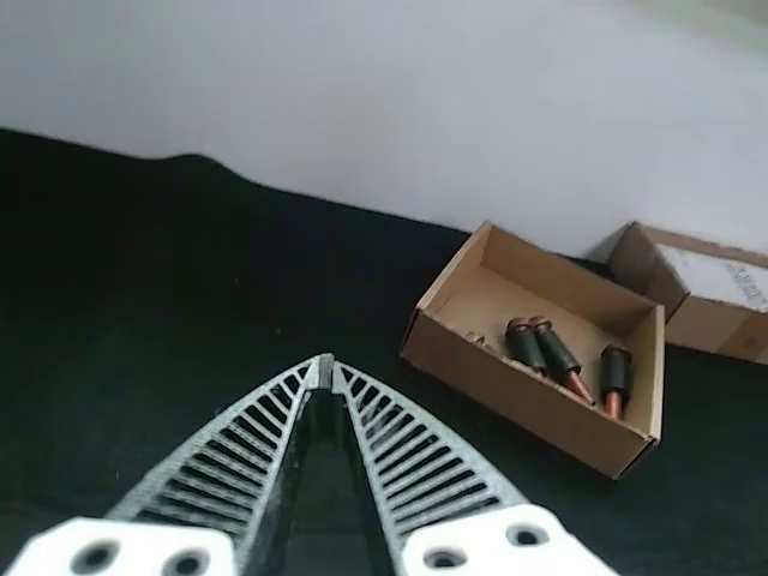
The cardboard box measures 6.2 in across.
